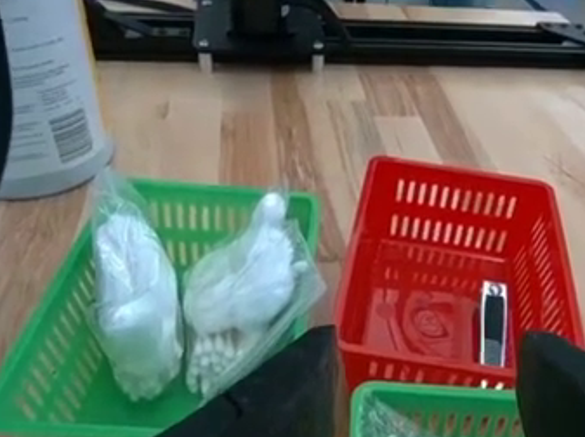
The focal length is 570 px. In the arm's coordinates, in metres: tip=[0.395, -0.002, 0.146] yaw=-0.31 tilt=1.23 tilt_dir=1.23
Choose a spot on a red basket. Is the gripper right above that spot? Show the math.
Red basket: at (455, 228)
Spot straight below the gripper: below the picture
Offset right in the picture ≈ 0.056 m
Offset up in the picture ≈ 0.219 m
Picture right, in the arm's axes = (cos(yaw), sin(yaw)) = (cos(-0.31), sin(-0.31)) = (0.952, -0.305)
Picture up, in the arm's axes = (-sin(yaw), cos(yaw)) = (0.305, 0.952)
Move = offset right · picture right + offset up · picture up = 0.056 · (0.952, -0.305) + 0.219 · (0.305, 0.952) = (0.120, 0.191) m
Goal = tip + move = (0.395, -0.002) + (0.120, 0.191) = (0.515, 0.189) m
Length of the move = √(0.120² + 0.191²) = 0.226 m
Lined up (within 0.02 m)? 0.226 ≥ 0.02, so no
